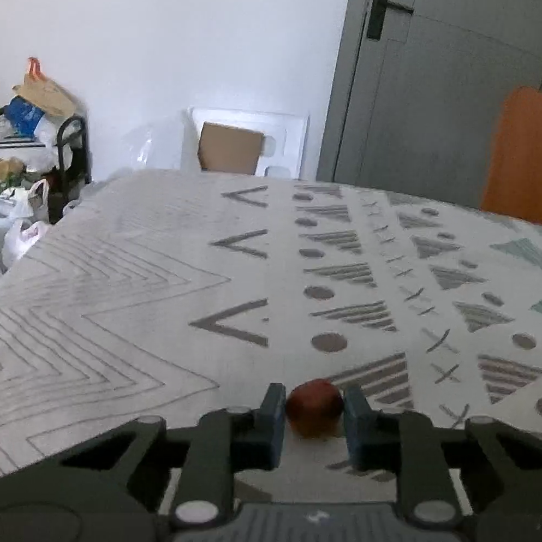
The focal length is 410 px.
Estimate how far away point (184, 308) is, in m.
0.224
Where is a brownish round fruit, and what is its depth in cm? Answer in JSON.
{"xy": [313, 406], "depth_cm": 16.3}
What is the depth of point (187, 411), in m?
0.169
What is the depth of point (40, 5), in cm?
106.2
